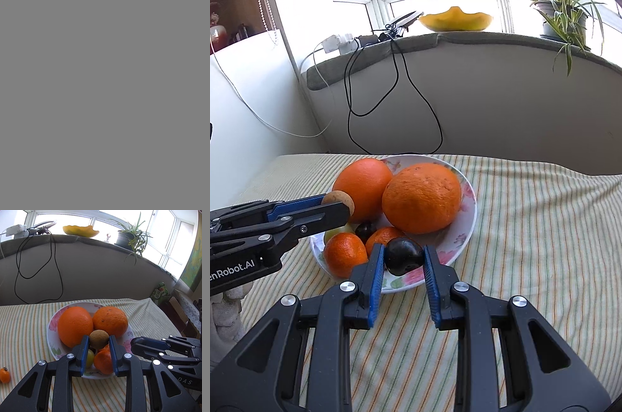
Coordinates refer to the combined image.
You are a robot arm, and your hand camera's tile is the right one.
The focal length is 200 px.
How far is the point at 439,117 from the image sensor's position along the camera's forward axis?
45.2 cm

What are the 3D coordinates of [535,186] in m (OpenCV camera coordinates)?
(0.154, -0.023, 0.217)

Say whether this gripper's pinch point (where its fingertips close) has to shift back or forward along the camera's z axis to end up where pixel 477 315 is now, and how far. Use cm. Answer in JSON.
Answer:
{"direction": "back", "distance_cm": 6.8}

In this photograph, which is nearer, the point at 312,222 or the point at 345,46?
the point at 312,222

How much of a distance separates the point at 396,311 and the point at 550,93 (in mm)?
488

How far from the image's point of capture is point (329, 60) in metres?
0.398

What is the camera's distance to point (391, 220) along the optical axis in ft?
0.554

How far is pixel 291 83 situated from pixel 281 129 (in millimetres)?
162

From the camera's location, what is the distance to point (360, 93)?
17.72 inches

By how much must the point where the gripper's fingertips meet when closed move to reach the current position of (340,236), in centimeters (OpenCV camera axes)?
(-5.2, -0.8, 1.8)

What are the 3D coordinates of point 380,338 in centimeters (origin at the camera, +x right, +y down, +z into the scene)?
(-2.8, 11.3, 13.6)

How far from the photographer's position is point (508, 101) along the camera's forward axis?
360 millimetres

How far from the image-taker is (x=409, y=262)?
114 millimetres

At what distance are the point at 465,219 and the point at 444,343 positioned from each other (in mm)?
111

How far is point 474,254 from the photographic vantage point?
0.180 metres

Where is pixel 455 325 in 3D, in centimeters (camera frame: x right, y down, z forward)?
(1.7, 4.9, 6.8)

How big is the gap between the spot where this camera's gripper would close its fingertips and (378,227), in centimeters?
8.7

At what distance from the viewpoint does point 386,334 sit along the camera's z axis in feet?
0.454

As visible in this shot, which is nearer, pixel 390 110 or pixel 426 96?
pixel 426 96

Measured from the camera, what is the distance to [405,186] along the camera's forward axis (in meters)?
0.156

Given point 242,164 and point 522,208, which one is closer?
point 522,208

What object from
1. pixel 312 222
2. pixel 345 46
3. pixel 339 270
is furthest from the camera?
pixel 345 46

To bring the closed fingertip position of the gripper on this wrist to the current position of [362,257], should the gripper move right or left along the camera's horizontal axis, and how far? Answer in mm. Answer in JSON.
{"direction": "left", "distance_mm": 33}

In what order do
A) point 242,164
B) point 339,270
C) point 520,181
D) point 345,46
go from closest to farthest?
point 339,270
point 520,181
point 242,164
point 345,46

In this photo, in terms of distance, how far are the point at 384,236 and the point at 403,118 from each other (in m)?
0.409

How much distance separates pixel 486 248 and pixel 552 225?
0.085 metres

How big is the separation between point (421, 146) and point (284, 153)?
0.424 m
